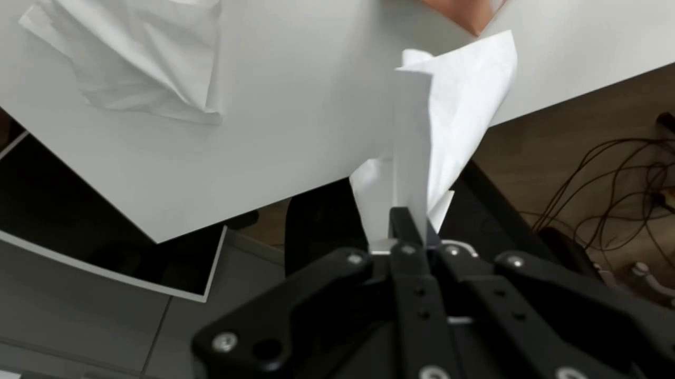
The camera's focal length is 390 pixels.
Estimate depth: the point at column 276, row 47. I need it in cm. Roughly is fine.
53
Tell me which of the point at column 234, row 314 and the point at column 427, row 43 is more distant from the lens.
point at column 427, row 43
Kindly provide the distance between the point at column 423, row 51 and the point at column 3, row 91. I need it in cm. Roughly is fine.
61
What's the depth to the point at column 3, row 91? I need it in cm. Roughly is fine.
57
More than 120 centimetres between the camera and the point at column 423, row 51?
no
